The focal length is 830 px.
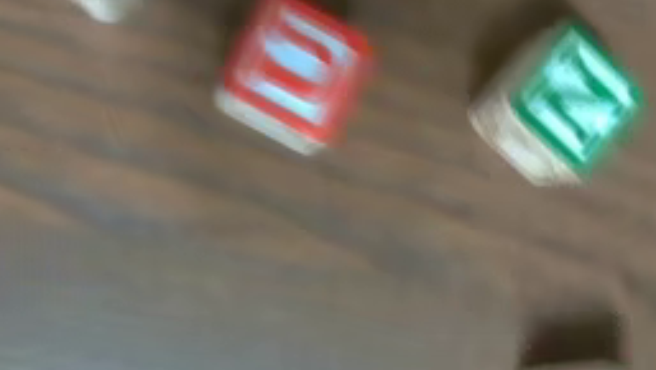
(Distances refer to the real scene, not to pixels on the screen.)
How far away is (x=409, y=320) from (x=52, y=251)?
0.108 m

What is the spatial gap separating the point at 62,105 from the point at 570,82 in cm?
14.1

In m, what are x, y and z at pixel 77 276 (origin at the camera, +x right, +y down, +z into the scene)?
(-0.073, 0.027, 0.234)

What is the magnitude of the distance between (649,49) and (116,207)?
0.558 feet

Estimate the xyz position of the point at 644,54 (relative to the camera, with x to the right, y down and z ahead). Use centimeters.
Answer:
(9.7, -3.9, 26.9)

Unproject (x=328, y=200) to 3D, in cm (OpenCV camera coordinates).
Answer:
(0.0, 0.5, 24.9)

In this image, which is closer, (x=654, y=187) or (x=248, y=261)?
(x=248, y=261)

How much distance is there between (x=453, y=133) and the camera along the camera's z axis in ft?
0.841

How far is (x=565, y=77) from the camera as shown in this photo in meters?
0.231

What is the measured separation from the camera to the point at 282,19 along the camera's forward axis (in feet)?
0.717

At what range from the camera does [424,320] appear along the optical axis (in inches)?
9.90

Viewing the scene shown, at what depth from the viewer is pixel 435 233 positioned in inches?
9.99

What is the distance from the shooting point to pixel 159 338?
0.779 feet

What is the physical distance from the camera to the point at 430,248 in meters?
0.253

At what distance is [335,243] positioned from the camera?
24.8 cm

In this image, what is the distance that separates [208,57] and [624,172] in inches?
5.21

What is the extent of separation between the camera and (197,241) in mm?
241

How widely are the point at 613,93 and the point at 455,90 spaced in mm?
46

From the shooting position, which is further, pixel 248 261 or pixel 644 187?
pixel 644 187

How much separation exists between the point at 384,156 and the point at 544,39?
0.055 metres
